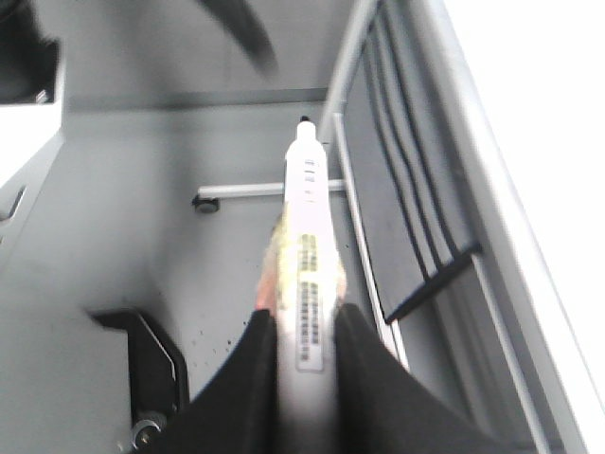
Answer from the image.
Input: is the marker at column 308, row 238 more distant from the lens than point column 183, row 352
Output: no
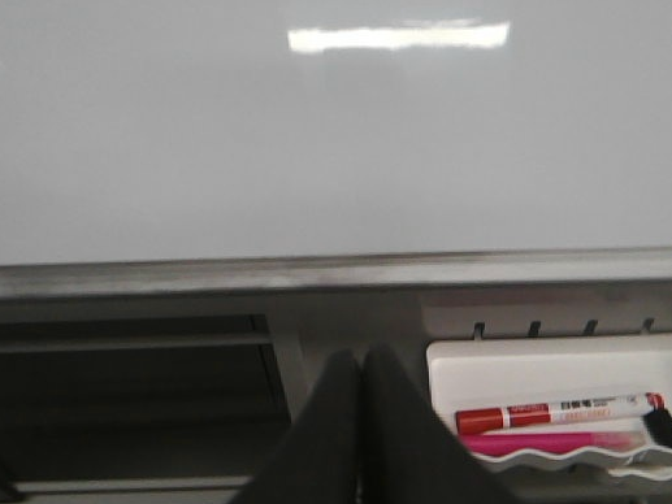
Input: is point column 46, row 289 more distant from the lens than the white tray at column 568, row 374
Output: no
